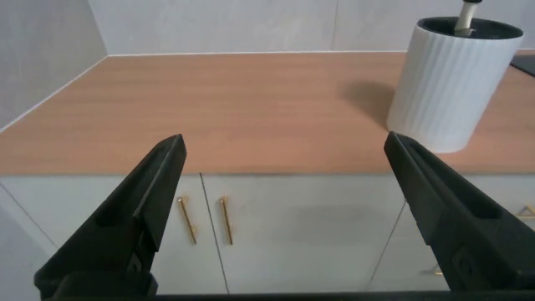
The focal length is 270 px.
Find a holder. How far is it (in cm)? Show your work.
Position in the image: (449, 84)
Opposite edges: (408, 50), (492, 95)
Size in pixels = sqrt((492 - 408)^2 + (95 - 50)^2) = 95 px
Actual size ≈ 15.1 cm
Depth = focal length * actual size / size in pixels = 270 * 15.1 / 95 = 42.9 cm
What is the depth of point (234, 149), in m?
0.507
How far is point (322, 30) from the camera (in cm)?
91.1
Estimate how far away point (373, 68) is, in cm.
82.6
